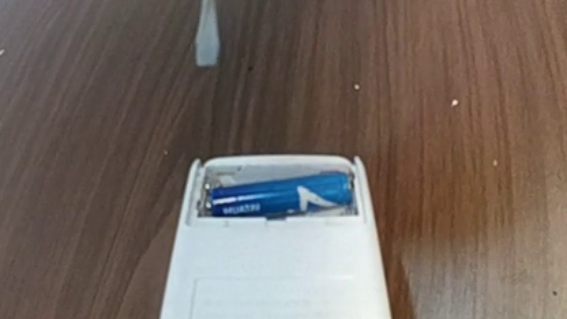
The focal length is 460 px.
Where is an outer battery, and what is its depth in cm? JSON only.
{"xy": [327, 190], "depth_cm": 13.3}
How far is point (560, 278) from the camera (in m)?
0.117
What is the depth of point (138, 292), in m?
0.178
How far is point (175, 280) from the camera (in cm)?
10.5
